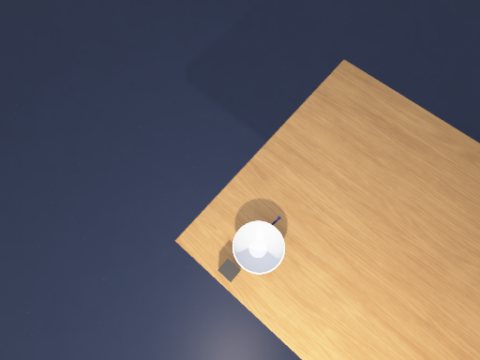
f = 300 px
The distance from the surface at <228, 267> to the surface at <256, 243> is 0.093 m.
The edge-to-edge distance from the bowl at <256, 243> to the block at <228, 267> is 0.007 m.
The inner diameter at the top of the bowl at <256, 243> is 0.115 m.
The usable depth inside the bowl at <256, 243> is 0.035 m.
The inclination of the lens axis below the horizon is 70 deg.
